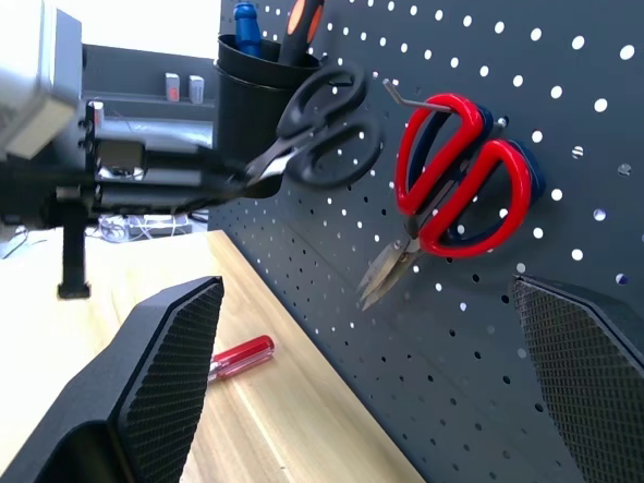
For this image, determine the depth of the surface at x=404, y=251. Answer: 27.8 cm
how much further back is the surface at x=395, y=213 compared to the surface at x=88, y=290 Answer: 11.9 cm
Find the distance between the surface at x=379, y=61 and the camera. Answer: 31.3 cm
